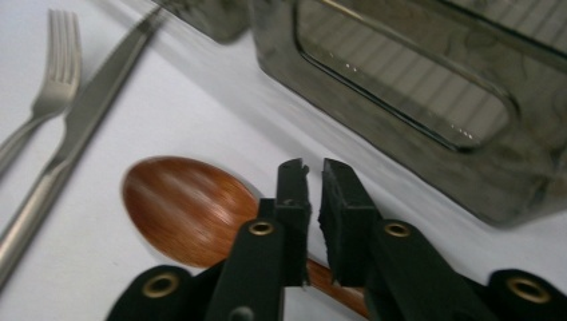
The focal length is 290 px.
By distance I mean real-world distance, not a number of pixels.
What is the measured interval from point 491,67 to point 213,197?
0.107 meters

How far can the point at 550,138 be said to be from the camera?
7.8cm

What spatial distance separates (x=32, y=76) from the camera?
182 millimetres

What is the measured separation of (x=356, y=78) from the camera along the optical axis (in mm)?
159

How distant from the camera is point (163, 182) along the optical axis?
0.127 metres

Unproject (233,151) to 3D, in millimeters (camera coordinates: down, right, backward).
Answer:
(-5, -25, -147)

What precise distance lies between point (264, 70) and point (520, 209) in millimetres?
135

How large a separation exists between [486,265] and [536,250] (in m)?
0.022

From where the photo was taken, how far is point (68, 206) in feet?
0.458

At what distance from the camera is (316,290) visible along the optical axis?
0.375ft

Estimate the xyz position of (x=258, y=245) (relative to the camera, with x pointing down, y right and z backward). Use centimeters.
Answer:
(1.9, -0.5, -6.4)

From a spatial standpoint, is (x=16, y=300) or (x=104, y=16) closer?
(x=16, y=300)

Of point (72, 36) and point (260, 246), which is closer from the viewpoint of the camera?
point (260, 246)

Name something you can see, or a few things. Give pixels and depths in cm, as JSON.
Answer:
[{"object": "brown wooden spoon", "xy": [187, 206], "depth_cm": 12.6}, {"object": "fork", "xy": [42, 113], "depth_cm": 16.5}, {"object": "knife", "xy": [86, 121], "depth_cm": 15.7}]

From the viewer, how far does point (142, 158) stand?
149mm

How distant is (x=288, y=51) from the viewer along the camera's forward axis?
0.440 feet

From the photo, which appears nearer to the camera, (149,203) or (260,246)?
(260,246)

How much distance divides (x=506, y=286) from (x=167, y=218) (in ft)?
0.376
